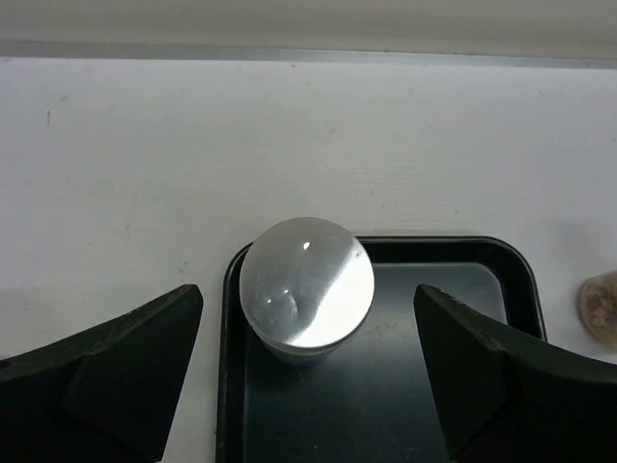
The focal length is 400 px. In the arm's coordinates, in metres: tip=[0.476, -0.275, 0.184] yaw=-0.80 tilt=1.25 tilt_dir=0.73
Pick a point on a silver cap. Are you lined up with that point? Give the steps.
Silver cap: pixel (306, 288)
Where the gripper would land if it went straight down: (303, 304)
Gap right in the image ≈ 0.001 m
Gap up in the image ≈ 0.007 m
Image right, in the arm's axes = (cos(yaw), sin(yaw)) = (cos(-0.80), sin(-0.80)) = (0.697, -0.717)
Image up, in the arm's axes = (-sin(yaw), cos(yaw)) = (0.717, 0.697)
Move = gap right × image right + gap up × image up = 0.001 × (0.697, -0.717) + 0.007 × (0.717, 0.697) = (0.006, 0.004) m
Target = tip + move = (0.476, -0.275) + (0.006, 0.004) = (0.482, -0.271) m
Length of the move = √(0.006² + 0.004²) = 0.007 m
Lined up (within 0.02 m)? 0.007 < 0.02, so yes
